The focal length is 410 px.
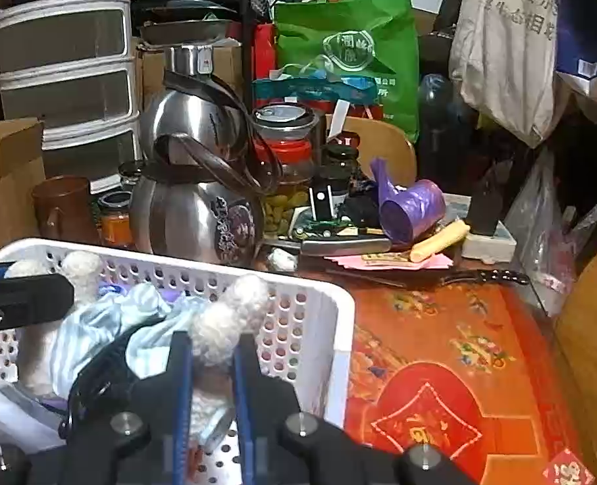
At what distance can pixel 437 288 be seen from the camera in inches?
20.43

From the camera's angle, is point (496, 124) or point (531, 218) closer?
point (531, 218)

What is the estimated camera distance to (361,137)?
3.142ft

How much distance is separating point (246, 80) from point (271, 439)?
993 millimetres

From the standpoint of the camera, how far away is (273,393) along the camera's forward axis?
0.094 m

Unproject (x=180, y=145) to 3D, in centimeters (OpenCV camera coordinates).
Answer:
(-11.5, -9.7, 38.1)

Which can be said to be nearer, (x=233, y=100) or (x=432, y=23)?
(x=233, y=100)

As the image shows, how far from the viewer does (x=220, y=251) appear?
1.393 feet

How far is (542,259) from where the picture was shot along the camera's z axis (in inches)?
26.62

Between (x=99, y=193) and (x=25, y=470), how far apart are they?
0.581m

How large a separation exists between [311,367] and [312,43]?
2.930ft

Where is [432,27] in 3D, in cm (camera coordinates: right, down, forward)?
(47.0, -68.0, 113.5)

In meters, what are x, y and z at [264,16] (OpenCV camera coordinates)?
(-0.069, -0.634, 1.014)

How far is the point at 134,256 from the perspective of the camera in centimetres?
30.8

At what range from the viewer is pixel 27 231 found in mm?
470

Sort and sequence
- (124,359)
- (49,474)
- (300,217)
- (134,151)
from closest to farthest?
1. (49,474)
2. (124,359)
3. (300,217)
4. (134,151)

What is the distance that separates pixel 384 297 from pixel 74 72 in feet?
1.731

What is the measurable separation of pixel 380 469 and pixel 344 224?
0.500 m

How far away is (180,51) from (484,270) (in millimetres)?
491

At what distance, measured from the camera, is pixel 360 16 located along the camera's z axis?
880 mm

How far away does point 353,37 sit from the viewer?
2.960 ft

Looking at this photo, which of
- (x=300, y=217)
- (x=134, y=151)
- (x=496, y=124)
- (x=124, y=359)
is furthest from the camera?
(x=496, y=124)

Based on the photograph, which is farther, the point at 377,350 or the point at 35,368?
the point at 377,350
